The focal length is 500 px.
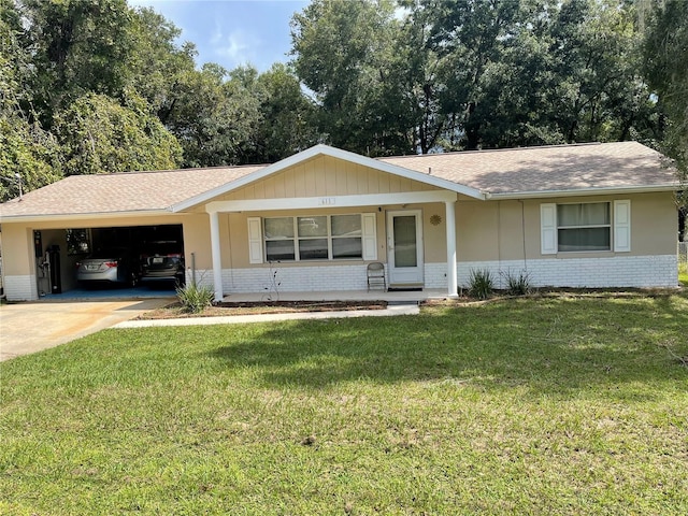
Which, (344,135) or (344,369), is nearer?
(344,369)

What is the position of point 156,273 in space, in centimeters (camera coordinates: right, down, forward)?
(-557, 46, 1470)

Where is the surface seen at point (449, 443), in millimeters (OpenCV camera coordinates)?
(832, 1457, 3891)

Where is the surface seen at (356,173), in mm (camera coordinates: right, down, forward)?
(284, -1938, 11367)

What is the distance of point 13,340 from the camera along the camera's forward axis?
8617 millimetres

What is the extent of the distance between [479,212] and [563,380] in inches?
292

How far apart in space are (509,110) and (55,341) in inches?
914

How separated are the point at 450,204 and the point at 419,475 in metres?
8.50

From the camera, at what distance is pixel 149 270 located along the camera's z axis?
14719 mm

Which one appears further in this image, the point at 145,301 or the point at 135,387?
the point at 145,301

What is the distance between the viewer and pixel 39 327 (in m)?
9.70

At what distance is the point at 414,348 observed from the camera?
680 centimetres

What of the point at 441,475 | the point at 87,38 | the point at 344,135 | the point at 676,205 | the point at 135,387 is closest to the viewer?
the point at 441,475

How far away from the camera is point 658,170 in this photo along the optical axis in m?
11.5

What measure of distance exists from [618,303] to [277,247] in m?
8.02

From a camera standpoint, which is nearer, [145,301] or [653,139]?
[145,301]

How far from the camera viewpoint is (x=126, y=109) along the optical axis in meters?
24.6

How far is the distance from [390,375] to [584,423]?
83.1 inches

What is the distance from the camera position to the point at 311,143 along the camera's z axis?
3081 cm

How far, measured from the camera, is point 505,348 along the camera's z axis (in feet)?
21.7

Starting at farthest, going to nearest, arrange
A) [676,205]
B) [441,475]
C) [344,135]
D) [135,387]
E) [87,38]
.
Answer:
[344,135] > [87,38] > [676,205] > [135,387] > [441,475]

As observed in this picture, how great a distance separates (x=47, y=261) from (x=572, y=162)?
49.1ft

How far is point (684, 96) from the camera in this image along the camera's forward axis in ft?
27.2
